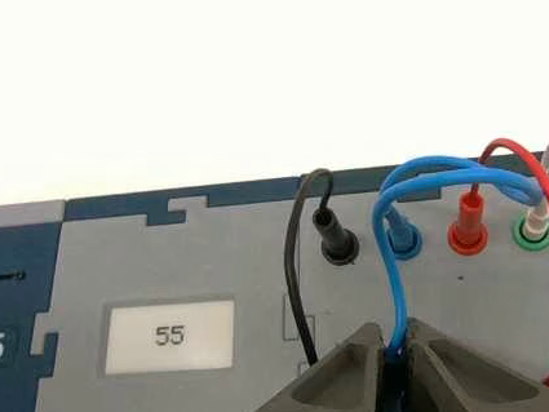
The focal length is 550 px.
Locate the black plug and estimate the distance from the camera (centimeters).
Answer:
(336, 240), 18.5 centimeters

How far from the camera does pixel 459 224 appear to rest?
17.6 centimetres

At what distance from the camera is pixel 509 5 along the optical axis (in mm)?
321

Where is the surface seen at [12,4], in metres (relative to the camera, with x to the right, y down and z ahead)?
(-0.185, -0.145, 0.439)

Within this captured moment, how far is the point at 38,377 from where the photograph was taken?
0.217 metres

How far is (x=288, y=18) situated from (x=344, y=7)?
36 mm

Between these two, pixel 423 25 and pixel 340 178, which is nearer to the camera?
pixel 340 178

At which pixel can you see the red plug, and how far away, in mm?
[466,233], 178 mm

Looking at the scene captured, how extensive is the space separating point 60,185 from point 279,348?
22.2 cm

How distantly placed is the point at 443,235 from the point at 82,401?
14.5 cm

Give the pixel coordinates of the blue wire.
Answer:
(441, 178)

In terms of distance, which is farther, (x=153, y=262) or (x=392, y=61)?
(x=392, y=61)

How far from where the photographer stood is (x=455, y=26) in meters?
0.327

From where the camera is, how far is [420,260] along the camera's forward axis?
19.1 centimetres

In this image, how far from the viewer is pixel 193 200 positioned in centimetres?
22.8

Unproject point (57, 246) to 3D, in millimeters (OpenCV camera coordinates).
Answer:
(-86, 17, 238)

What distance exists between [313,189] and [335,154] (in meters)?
0.107

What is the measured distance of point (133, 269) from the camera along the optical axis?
0.224 m

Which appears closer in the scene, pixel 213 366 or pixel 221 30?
pixel 213 366

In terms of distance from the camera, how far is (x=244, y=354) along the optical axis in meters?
0.197
